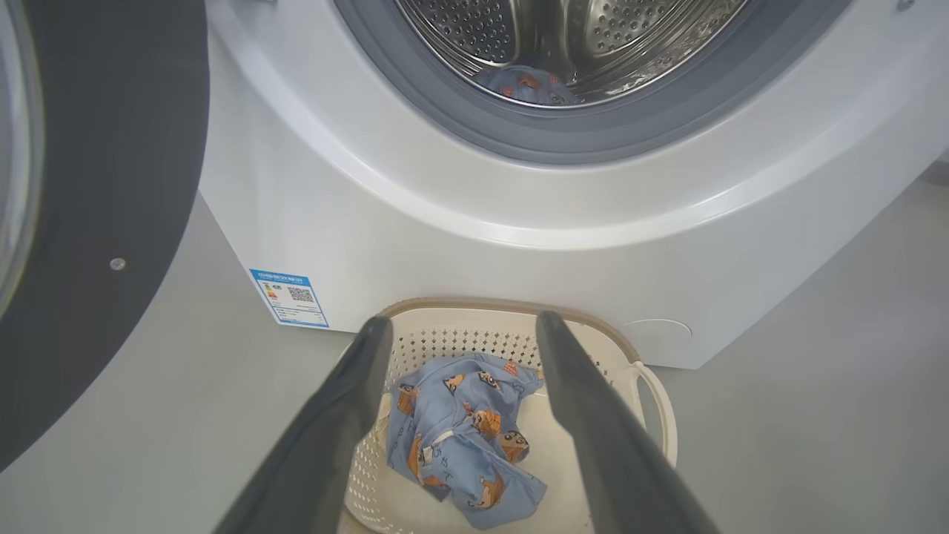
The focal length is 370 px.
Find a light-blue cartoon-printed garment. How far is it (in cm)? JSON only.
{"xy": [456, 443], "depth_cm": 33.8}
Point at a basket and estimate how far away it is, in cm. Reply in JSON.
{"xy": [442, 327], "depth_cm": 40.6}
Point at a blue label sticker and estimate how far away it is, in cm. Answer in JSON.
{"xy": [288, 294], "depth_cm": 41.3}
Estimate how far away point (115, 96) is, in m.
0.152
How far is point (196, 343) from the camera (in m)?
0.460
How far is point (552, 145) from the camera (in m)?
0.272
